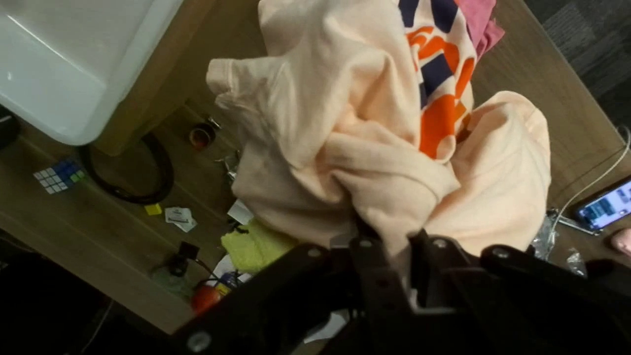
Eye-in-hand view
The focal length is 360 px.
Q1. Could you check which is nearer to the camera, point (x=550, y=96) or the shirt at (x=315, y=108)?
A: the shirt at (x=315, y=108)
B: point (x=550, y=96)
A1. A: the shirt at (x=315, y=108)

Q2. Where along the depth axis is the phone at (x=606, y=209), counting from the camera?
A: 0.73 meters
B: 0.42 meters
A2. A: 0.73 meters

Q3. How far off is the phone at (x=606, y=209) from the shirt at (x=315, y=108)?
A: 1.64 meters
B: 6.31 meters
C: 0.83 meters
D: 3.21 meters
A3. C: 0.83 meters

Q4. Pick the nearer of point (x=202, y=319) and point (x=521, y=91).
A: point (x=202, y=319)
B: point (x=521, y=91)
A4. A: point (x=202, y=319)

Q5. how far apart point (x=102, y=270) and point (x=550, y=96)
A: 1.74 meters
B: 1.16 meters
A5. B: 1.16 meters

Q6. Tell me the distance from the viewpoint to point (x=74, y=254).
A: 1.65 meters
B: 1.00 meters
A6. B: 1.00 meters

Q7. Depth to point (x=308, y=151), please.
A: 0.15 meters
B: 0.30 meters
A7. A: 0.15 meters

